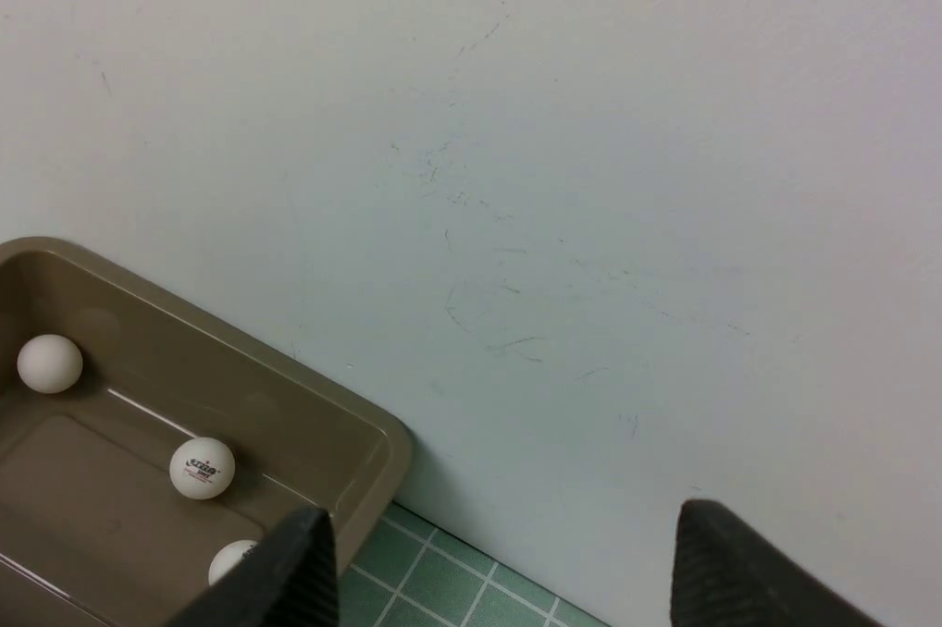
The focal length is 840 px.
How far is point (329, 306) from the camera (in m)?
0.487
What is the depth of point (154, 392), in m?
0.579
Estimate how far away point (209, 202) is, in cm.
47.6
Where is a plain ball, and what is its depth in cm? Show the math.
Position in the image: (48, 357)
Endpoints: (49, 334), (49, 393)
Size in pixels = 393 − 334 = 59 px
Real size ≈ 3.9 cm
Depth = focal length × real size / size in pixels = 840 × 3.9 / 59 = 55.5 cm
